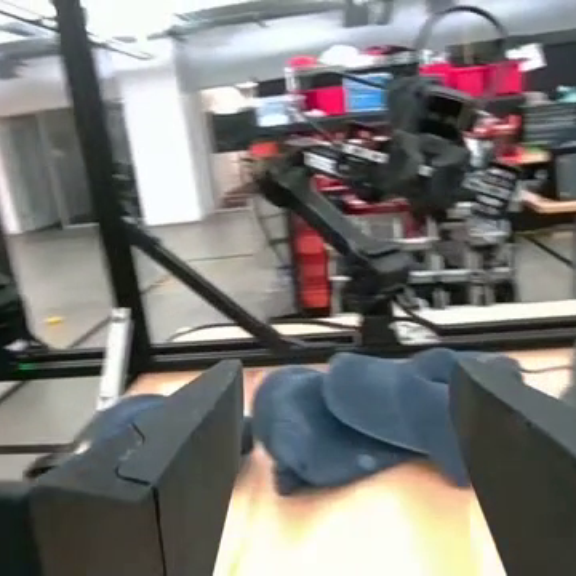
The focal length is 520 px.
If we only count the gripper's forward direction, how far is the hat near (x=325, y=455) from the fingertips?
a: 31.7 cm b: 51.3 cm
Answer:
a
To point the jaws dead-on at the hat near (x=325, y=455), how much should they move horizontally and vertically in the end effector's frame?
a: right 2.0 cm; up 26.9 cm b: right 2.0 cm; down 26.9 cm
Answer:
b
